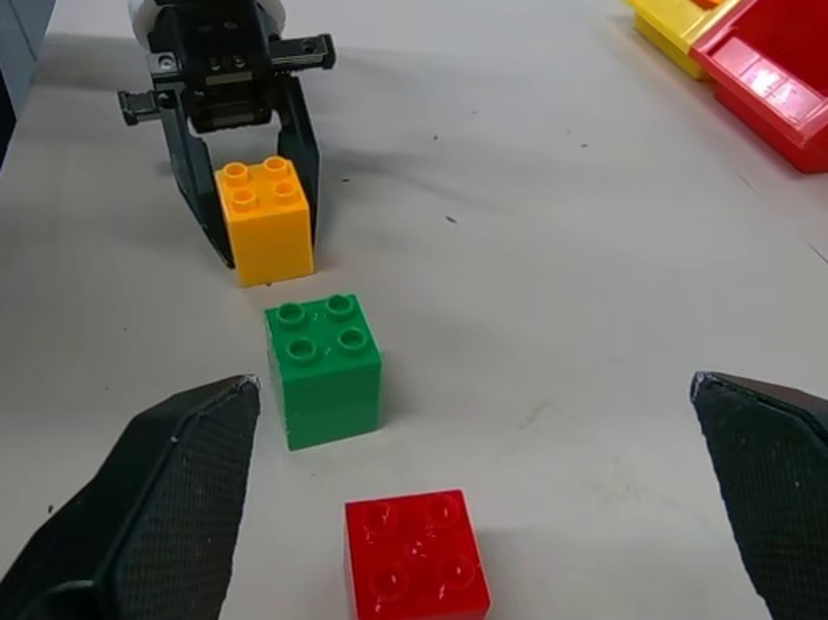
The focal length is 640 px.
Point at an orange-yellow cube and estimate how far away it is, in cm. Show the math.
Location: (262, 198)
Endpoints: (256, 165), (281, 279)
Size in pixels = sqrt((281 - 256)^2 + (279 - 165)^2) = 117 px
Real size ≈ 4.6 cm
Distance from the camera = focal length * real size / size in pixels = 640 * 4.6 / 117 = 25.2 cm
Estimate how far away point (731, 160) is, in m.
0.38
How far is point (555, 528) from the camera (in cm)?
19.6
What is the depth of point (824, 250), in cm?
32.5
